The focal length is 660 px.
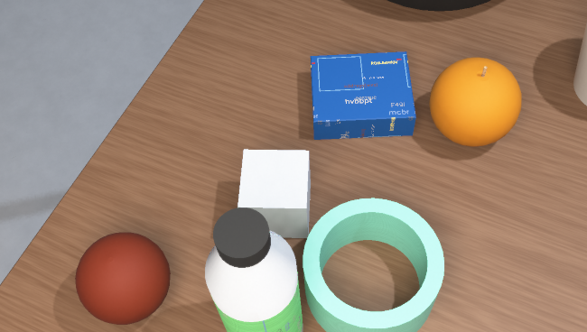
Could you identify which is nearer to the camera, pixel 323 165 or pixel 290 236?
pixel 290 236

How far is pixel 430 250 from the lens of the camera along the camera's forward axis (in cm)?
46.2

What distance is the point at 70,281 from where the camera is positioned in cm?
51.5

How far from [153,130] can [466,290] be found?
0.983 ft

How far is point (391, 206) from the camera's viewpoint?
1.582 ft

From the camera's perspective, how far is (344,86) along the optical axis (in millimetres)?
568

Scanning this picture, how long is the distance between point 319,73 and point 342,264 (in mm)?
172

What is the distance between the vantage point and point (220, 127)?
0.586 m

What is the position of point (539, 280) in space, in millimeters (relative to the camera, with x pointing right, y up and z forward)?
(188, -87, 497)

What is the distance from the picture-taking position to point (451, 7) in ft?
2.088

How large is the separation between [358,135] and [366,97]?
0.034 metres

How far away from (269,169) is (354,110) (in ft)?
0.329

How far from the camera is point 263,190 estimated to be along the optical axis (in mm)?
491

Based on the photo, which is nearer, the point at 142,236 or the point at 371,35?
the point at 142,236

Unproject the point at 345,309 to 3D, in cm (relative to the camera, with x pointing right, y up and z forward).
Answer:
(3.5, -9.7, 44.3)

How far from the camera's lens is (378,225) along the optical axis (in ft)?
1.635
